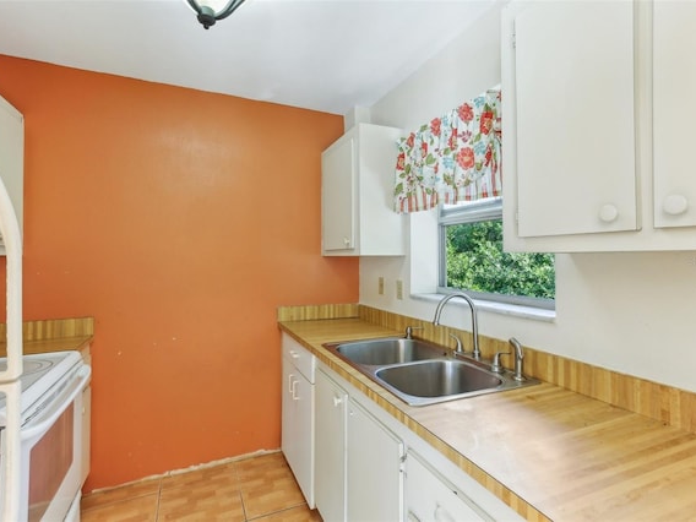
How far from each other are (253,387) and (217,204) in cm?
124

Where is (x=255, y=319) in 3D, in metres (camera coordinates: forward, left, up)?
(2.36, 0.63, -0.39)

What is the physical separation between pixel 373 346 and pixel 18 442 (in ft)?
4.80

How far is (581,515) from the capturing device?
64cm

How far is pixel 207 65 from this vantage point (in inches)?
77.0

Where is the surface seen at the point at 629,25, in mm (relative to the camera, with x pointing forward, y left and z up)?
(802, -625, 525)

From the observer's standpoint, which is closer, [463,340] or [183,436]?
[463,340]

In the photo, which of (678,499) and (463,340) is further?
(463,340)

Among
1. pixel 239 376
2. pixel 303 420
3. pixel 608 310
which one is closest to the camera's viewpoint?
pixel 608 310

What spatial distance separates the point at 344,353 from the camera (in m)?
1.85

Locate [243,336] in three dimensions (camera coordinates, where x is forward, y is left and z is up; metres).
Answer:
(2.32, 0.70, -0.50)

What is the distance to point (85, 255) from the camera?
6.48 feet

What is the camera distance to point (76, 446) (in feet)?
5.35

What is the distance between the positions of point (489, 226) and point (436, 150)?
47 cm

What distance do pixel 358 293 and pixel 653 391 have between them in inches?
72.7

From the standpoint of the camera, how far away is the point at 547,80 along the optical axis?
982 millimetres

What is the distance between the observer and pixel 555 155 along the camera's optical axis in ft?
3.15

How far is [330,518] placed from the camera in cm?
161

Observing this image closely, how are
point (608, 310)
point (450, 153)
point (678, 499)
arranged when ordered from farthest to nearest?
point (450, 153), point (608, 310), point (678, 499)

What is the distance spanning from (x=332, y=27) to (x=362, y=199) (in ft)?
2.81

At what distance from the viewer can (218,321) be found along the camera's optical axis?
2.26 m

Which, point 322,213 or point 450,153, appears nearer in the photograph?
point 450,153

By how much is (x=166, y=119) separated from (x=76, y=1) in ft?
2.39
